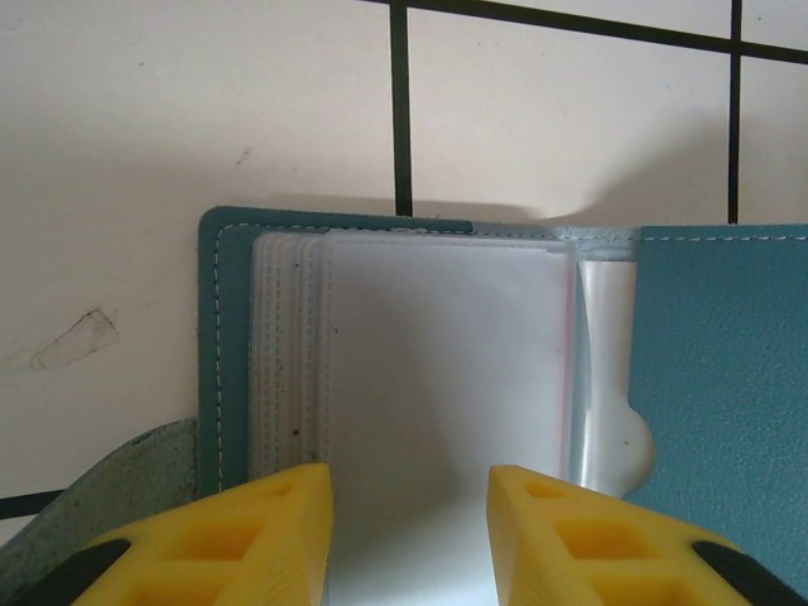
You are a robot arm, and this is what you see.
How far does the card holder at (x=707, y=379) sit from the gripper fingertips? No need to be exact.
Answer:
The card holder at (x=707, y=379) is 7 cm away.
